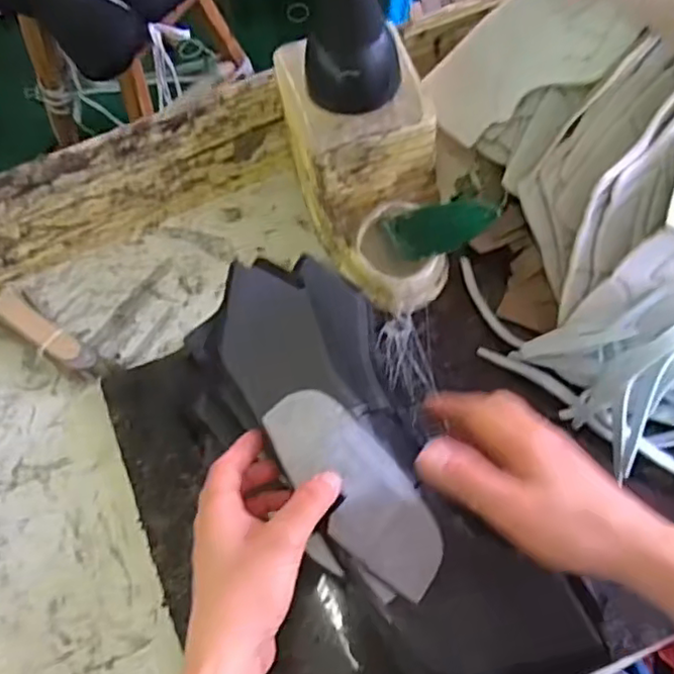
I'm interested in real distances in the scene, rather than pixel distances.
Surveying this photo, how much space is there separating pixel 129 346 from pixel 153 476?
0.400 ft

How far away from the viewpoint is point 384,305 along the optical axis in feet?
1.75

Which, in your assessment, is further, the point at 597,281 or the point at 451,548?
the point at 597,281

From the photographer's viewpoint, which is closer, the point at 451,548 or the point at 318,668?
the point at 451,548

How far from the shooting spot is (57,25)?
113.5 cm

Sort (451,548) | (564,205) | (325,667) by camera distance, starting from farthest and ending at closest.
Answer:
(564,205), (325,667), (451,548)

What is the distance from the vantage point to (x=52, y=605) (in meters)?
0.51

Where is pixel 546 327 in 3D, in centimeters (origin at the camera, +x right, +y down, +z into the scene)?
(17.5, -0.7, 53.1)

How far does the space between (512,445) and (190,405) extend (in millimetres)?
258

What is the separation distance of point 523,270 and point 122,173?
1.158ft

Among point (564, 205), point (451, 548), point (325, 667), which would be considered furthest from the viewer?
point (564, 205)

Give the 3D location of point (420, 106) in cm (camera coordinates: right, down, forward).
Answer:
(6.3, -16.9, 48.7)

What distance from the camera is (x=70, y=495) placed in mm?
538

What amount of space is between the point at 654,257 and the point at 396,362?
214 mm

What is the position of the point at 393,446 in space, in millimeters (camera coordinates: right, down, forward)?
(34, 66, 385)

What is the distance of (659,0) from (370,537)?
40.0 cm

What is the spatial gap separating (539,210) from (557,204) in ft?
0.05

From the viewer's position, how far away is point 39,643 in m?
0.50

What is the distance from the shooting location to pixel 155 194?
61.4cm

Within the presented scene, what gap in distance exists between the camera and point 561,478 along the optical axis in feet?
1.11

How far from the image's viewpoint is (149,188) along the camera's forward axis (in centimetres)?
60.9

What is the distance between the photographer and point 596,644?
361 millimetres

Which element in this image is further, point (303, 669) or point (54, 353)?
point (54, 353)
